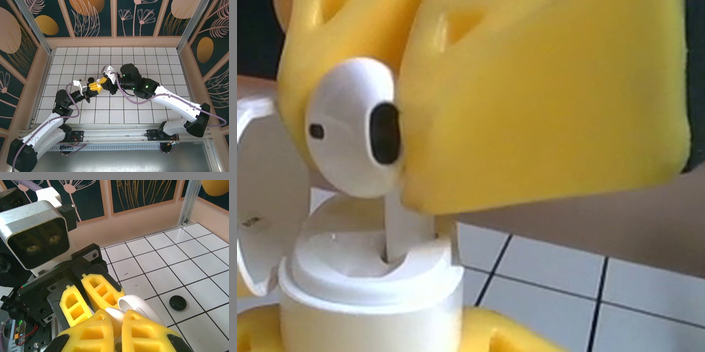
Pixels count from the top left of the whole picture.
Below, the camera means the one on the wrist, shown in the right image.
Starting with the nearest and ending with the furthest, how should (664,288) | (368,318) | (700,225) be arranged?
(368,318) < (664,288) < (700,225)

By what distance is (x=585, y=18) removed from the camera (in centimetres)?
7.3

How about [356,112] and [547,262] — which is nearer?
[356,112]

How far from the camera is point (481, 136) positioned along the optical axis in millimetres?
76

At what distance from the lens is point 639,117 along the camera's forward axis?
3.22 inches

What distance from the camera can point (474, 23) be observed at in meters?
0.07

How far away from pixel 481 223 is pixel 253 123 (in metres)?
0.78

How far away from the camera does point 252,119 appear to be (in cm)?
8.3

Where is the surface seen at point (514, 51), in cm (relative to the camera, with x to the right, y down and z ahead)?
(0.4, -1.3, 7.2)

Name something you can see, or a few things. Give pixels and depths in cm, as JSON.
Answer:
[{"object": "small white plastic earbud", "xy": [350, 121], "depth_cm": 7.4}]

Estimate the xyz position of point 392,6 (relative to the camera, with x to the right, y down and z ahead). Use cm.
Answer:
(-0.9, -2.0, 8.2)

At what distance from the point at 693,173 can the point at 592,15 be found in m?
0.74

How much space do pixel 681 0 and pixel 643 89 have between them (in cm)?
1.0

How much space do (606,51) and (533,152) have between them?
0.01m

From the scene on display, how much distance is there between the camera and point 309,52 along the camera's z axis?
0.261 ft

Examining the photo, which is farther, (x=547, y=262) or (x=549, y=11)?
(x=547, y=262)

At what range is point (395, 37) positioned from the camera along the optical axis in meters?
0.08

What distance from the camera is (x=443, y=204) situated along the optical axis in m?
0.08
